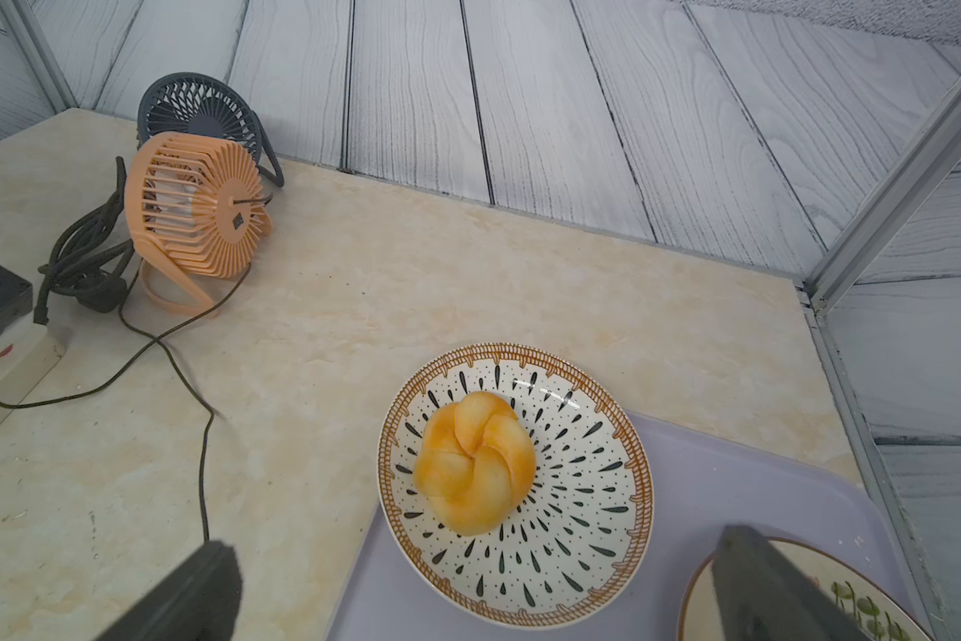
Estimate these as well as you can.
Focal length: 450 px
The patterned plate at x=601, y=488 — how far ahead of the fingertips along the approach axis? 17.7 centimeters
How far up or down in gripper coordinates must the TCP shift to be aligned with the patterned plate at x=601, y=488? 18.4 centimeters down
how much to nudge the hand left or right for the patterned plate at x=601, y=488 10.4 centimeters right
